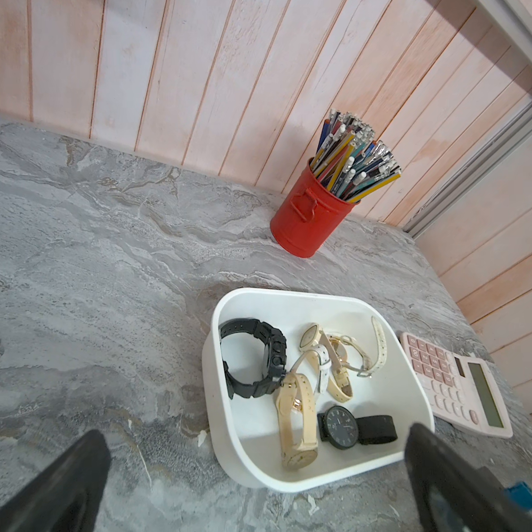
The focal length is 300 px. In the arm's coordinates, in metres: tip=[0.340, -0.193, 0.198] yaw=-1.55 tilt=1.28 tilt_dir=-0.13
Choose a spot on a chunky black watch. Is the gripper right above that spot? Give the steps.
Chunky black watch: pixel (253, 327)
Going straight down, the gripper lands at: (140, 522)
Gap right in the image ≈ 0.073 m
Gap up in the image ≈ 0.157 m
Image right, in the arm's axes = (cos(yaw), sin(yaw)) = (cos(-1.55), sin(-1.55)) = (0.021, -1.000)
Image up, in the arm's axes = (-sin(yaw), cos(yaw)) = (1.000, 0.021)
Move = gap right × image right + gap up × image up = 0.073 × (0.021, -1.000) + 0.157 × (1.000, 0.021) = (0.159, -0.070) m
Target = tip + move = (0.340, -0.193) + (0.159, -0.070) = (0.499, -0.263) m
Distance to move = √(0.159² + (-0.070)²) = 0.174 m
Lined up (within 0.02 m)? 0.174 ≥ 0.02, so no
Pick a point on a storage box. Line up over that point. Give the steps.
Storage box: pixel (232, 432)
Going straight down, the gripper lands at: (140, 522)
Gap right in the image ≈ 0.040 m
Gap up in the image ≈ 0.041 m
Image right, in the arm's axes = (cos(yaw), sin(yaw)) = (cos(-1.55), sin(-1.55)) = (0.021, -1.000)
Image up, in the arm's axes = (-sin(yaw), cos(yaw)) = (1.000, 0.021)
Move = gap right × image right + gap up × image up = 0.040 × (0.021, -1.000) + 0.041 × (1.000, 0.021) = (0.042, -0.039) m
Target = tip + move = (0.340, -0.193) + (0.042, -0.039) = (0.382, -0.232) m
Distance to move = √(0.042² + (-0.039)²) = 0.057 m
Lined up to begin with (within 0.02 m)? 0.057 ≥ 0.02, so no
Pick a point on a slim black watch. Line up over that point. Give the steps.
Slim black watch: pixel (346, 429)
Going straight down, the gripper lands at: (140, 522)
Gap right in the image ≈ 0.188 m
Gap up in the image ≈ 0.078 m
Image right, in the arm's axes = (cos(yaw), sin(yaw)) = (cos(-1.55), sin(-1.55)) = (0.021, -1.000)
Image up, in the arm's axes = (-sin(yaw), cos(yaw)) = (1.000, 0.021)
Move = gap right × image right + gap up × image up = 0.188 × (0.021, -1.000) + 0.078 × (1.000, 0.021) = (0.082, -0.186) m
Target = tip + move = (0.340, -0.193) + (0.082, -0.186) = (0.422, -0.379) m
Distance to move = √(0.082² + (-0.186)²) = 0.203 m
Lined up to begin with (within 0.02 m)? 0.203 ≥ 0.02, so no
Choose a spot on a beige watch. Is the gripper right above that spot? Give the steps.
Beige watch: pixel (298, 454)
Going straight down, the gripper lands at: (140, 522)
Gap right in the image ≈ 0.117 m
Gap up in the image ≈ 0.046 m
Image right, in the arm's axes = (cos(yaw), sin(yaw)) = (cos(-1.55), sin(-1.55)) = (0.021, -1.000)
Image up, in the arm's axes = (-sin(yaw), cos(yaw)) = (1.000, 0.021)
Move = gap right × image right + gap up × image up = 0.117 × (0.021, -1.000) + 0.046 × (1.000, 0.021) = (0.048, -0.116) m
Target = tip + move = (0.340, -0.193) + (0.048, -0.116) = (0.388, -0.309) m
Distance to move = √(0.048² + (-0.116)²) = 0.126 m
Lined up (within 0.02 m)? 0.126 ≥ 0.02, so no
